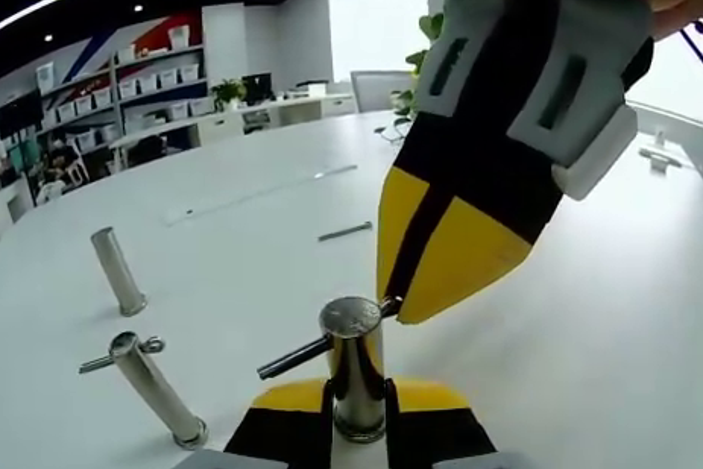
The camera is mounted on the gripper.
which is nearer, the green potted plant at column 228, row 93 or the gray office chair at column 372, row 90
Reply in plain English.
The gray office chair, I think.

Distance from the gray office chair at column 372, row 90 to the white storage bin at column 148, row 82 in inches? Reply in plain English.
I'd say 172.0 inches.

